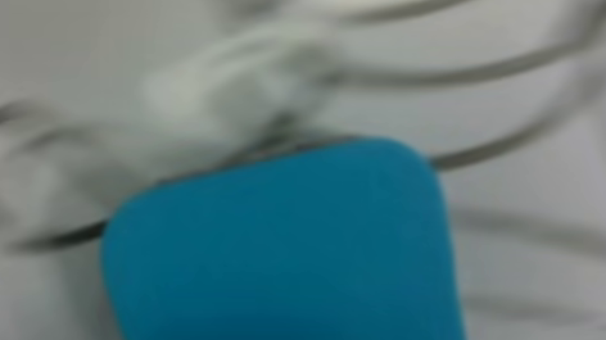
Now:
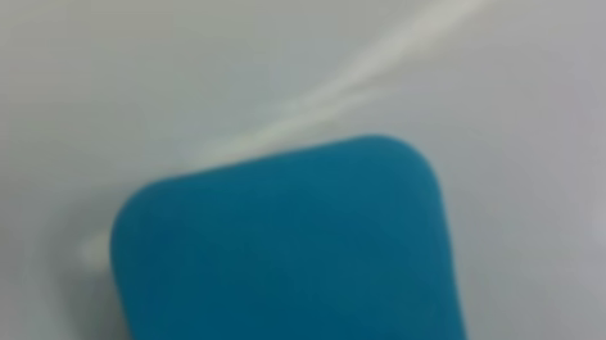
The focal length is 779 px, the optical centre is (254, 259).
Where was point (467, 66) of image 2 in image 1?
out of view
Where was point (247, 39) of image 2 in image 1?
out of view
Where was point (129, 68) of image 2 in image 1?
out of view
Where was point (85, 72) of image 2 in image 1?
out of view
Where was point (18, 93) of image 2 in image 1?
out of view
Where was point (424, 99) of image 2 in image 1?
out of view
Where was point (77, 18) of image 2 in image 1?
out of view
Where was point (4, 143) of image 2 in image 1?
out of view
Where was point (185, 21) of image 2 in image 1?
out of view
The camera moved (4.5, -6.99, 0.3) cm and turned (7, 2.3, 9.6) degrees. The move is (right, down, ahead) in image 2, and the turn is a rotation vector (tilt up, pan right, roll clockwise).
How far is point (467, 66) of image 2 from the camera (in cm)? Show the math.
In image 1: out of view, so can't triangulate
Depth ≈ 12.0 cm
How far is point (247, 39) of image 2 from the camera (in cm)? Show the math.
In image 1: out of view, so can't triangulate
Depth ≈ 12.1 cm
